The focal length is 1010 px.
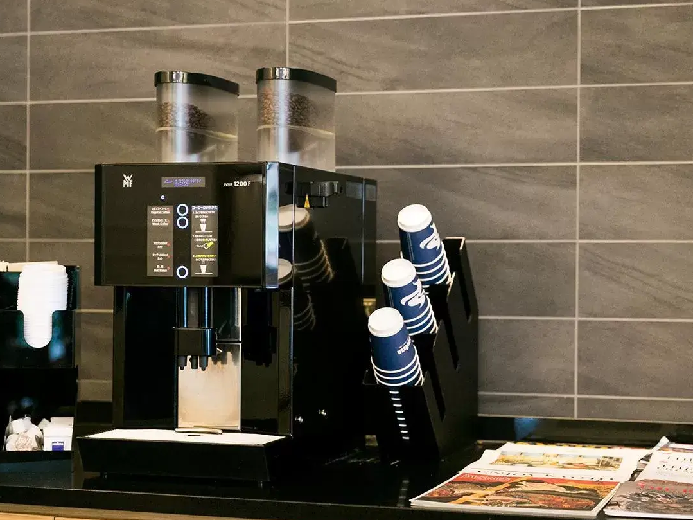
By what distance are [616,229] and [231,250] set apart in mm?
892

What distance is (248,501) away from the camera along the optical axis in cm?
149

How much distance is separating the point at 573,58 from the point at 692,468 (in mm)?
867

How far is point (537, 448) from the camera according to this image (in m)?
1.93

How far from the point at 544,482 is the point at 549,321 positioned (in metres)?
0.57

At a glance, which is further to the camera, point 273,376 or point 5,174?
point 5,174

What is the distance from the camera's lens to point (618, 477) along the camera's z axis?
5.45 feet

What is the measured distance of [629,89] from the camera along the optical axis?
6.80ft

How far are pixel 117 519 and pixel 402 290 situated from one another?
23.4 inches

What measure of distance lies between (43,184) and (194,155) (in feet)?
2.41

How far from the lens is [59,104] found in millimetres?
2368

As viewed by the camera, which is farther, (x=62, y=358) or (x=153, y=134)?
(x=153, y=134)

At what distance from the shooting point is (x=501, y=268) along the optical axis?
2130 millimetres

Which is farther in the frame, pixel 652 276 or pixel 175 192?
pixel 652 276

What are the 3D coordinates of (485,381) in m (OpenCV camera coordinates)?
(0.29, 0.26, 2.13)

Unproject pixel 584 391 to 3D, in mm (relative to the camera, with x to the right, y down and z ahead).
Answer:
(490, 271, 2086)

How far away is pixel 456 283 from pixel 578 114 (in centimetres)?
46

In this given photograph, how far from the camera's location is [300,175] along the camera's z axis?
5.41ft

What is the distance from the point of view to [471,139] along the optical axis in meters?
2.15

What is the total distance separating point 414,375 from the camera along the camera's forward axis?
1724mm

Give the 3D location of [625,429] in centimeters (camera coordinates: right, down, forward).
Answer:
(57, 34, 205)
